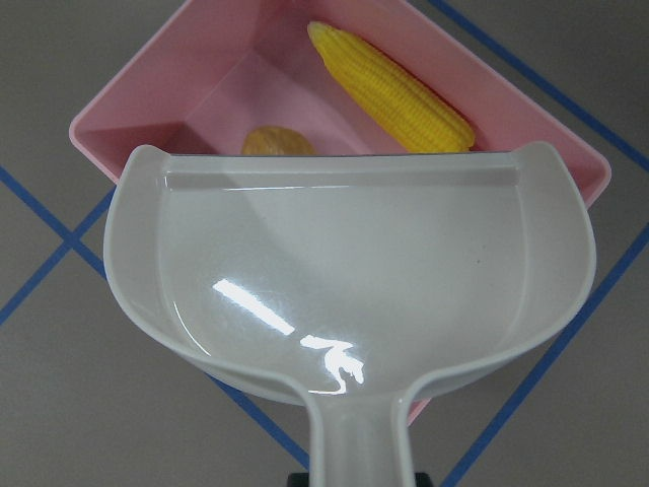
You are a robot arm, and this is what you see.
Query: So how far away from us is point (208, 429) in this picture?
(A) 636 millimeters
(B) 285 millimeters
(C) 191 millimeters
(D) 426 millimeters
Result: D
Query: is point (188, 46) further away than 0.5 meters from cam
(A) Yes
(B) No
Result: B
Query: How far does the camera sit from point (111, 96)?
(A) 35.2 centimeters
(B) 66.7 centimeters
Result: A
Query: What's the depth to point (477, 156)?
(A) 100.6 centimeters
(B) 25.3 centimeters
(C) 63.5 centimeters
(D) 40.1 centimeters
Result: B
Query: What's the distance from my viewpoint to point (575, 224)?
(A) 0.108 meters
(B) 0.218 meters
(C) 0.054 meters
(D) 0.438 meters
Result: B
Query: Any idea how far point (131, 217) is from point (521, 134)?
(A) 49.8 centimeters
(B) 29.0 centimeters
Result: B
